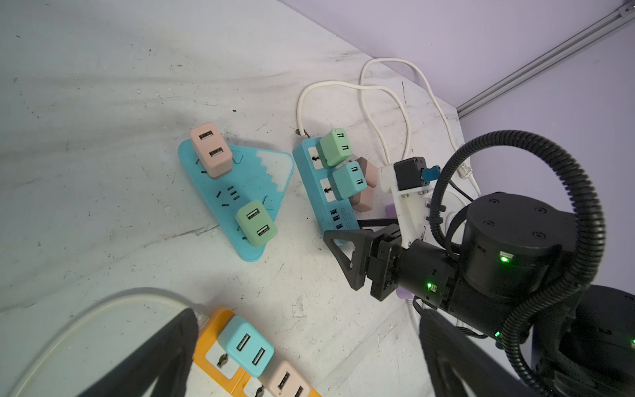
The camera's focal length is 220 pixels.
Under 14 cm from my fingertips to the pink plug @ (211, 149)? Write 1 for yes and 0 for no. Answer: 0
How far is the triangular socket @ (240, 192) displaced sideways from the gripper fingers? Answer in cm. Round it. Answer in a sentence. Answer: The side offset from the fingertips to the triangular socket @ (240, 192) works out to 8 cm to the left.
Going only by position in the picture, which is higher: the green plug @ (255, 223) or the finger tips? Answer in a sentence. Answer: In the picture, the green plug @ (255, 223) appears higher than the finger tips.
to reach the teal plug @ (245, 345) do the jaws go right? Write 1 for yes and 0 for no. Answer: 0
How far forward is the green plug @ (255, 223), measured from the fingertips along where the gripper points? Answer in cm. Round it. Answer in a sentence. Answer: For the fingertips to be even with the green plug @ (255, 223), the arm must advance 12 cm.
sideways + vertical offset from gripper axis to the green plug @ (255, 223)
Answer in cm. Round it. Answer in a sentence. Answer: The gripper should go 5 cm to the left and 3 cm down.
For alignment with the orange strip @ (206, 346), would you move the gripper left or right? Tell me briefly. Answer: The orange strip @ (206, 346) lies to the gripper's left.
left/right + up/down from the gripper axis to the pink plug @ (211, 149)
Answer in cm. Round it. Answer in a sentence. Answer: It's 10 cm to the left and 3 cm up in the gripper's frame.
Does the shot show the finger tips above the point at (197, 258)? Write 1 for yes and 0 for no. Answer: 0.
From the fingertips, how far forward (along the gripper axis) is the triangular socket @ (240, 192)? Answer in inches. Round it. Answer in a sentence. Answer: Looking down the gripper's axis, the fingertips are behind the triangular socket @ (240, 192) by 7 in.
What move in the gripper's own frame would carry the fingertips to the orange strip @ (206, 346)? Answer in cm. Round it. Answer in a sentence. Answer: It's 10 cm to the left, 13 cm down and 7 cm forward.
